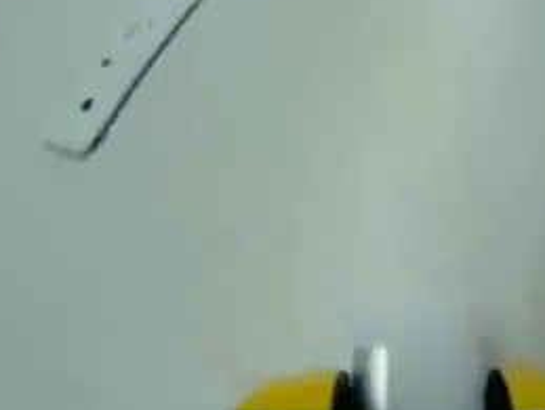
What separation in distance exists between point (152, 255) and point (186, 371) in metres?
0.055

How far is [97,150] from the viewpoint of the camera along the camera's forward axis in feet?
0.813

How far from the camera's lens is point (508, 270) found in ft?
0.456

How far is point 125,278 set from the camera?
7.88 inches

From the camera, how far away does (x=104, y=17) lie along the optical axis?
1.069 ft

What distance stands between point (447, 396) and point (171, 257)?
5.28 inches

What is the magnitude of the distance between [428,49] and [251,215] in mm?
114

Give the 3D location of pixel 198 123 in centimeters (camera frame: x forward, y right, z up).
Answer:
(22.5, -3.9, 4.1)

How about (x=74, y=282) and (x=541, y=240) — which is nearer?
(x=541, y=240)

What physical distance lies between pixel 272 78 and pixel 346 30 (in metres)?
0.047

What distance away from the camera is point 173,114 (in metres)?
0.235

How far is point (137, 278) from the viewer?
0.197 metres

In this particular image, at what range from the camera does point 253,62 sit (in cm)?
23.2

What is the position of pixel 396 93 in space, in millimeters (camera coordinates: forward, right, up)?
(189, 55, 50)

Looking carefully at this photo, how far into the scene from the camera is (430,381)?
0.096 meters

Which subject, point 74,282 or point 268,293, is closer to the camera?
point 268,293

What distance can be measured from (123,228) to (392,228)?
0.430ft

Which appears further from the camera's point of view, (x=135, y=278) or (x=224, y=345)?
(x=135, y=278)

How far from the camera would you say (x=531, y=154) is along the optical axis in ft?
0.502

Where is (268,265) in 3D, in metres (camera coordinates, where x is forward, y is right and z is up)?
(0.176, -0.002, -0.024)

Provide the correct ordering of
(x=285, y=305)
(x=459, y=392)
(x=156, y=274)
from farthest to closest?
(x=156, y=274)
(x=285, y=305)
(x=459, y=392)

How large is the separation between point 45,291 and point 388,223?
185mm

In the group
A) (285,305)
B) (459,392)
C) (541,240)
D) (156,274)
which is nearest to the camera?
(459,392)
